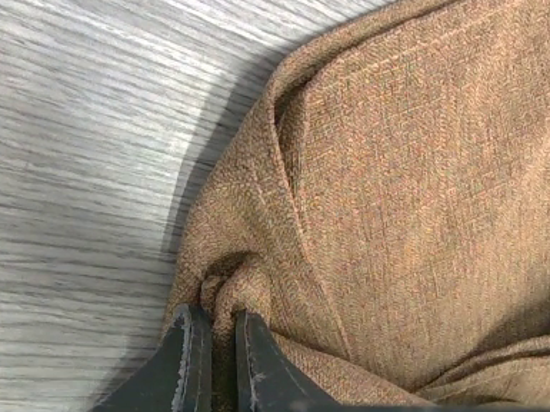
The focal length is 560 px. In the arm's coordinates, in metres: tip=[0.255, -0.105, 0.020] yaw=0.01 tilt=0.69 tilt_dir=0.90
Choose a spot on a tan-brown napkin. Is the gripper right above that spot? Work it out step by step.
Tan-brown napkin: at (430, 202)
Spot straight below the gripper: (205, 309)
Gap right in the image ≈ 0.080 m
Gap up in the image ≈ 0.022 m
Image right, in the arm's axes = (cos(yaw), sin(yaw)) = (cos(0.01), sin(0.01)) = (1.000, 0.010)
Image up, in the arm's axes = (-sin(yaw), cos(yaw)) = (-0.010, 1.000)
Move = gap right × image right + gap up × image up = 0.080 × (1.000, 0.010) + 0.022 × (-0.010, 1.000) = (0.080, 0.023) m
Target = tip + move = (0.255, -0.105) + (0.080, 0.023) = (0.335, -0.082) m
Length of the move = √(0.080² + 0.023²) = 0.083 m
Lined up (within 0.02 m)? 0.083 ≥ 0.02, so no
